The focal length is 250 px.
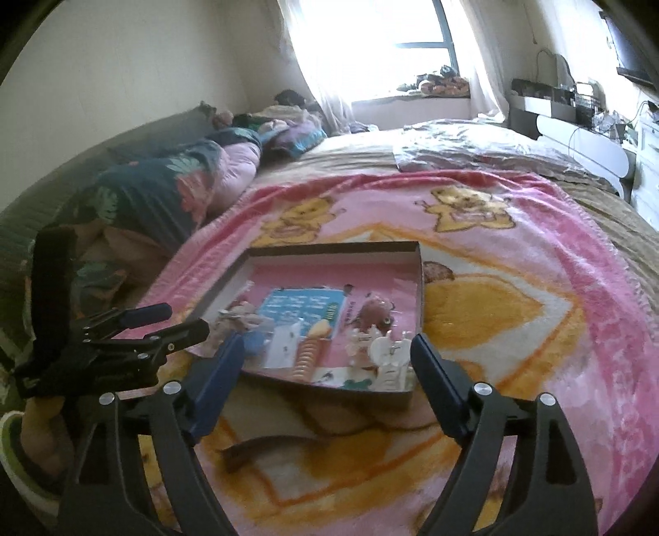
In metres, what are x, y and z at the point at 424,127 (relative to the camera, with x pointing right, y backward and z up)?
(0.599, -1.286, 0.876)

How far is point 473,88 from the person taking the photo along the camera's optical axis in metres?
1.755

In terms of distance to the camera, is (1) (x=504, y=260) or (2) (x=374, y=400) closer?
(2) (x=374, y=400)

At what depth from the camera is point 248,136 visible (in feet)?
3.471

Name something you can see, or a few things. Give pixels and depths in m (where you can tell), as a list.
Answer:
- orange spiral clip [309, 355]: 0.261 m
- brown hair clip [375, 315]: 0.267 m
- shallow dark-rimmed box [417, 285]

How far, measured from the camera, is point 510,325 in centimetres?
22.7

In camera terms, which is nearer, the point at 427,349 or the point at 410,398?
the point at 427,349

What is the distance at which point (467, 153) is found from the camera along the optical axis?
67.1cm

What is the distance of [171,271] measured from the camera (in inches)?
20.47

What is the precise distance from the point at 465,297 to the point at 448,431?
0.824 feet

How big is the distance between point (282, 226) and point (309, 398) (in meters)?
0.421

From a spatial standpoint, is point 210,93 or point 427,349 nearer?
point 427,349

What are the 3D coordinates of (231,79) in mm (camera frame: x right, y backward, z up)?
(-1055, -2048, 2104)

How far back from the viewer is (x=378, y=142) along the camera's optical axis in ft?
3.749

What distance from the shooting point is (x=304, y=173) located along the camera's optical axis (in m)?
0.952

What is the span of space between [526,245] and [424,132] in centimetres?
115.3

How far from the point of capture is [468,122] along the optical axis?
4.137 ft

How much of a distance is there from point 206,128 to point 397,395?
2.192 meters
